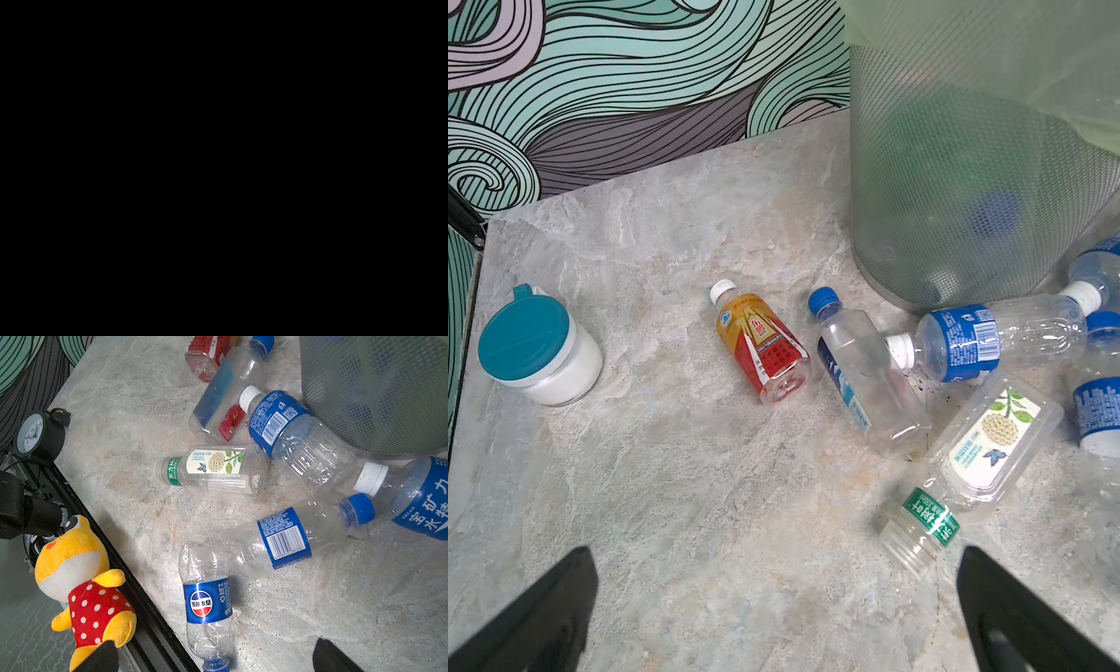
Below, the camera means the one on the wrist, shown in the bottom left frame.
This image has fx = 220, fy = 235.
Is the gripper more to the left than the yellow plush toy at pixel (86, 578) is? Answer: No.
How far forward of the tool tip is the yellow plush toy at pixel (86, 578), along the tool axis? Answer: Close to 186mm.
